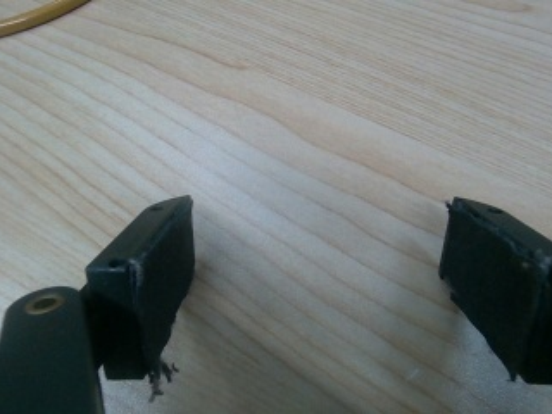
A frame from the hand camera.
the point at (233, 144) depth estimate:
6.2 inches
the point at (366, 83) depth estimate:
6.5 inches
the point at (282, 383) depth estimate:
4.6 inches
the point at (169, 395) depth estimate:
4.7 inches
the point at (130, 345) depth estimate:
2.8 inches
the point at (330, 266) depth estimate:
5.2 inches
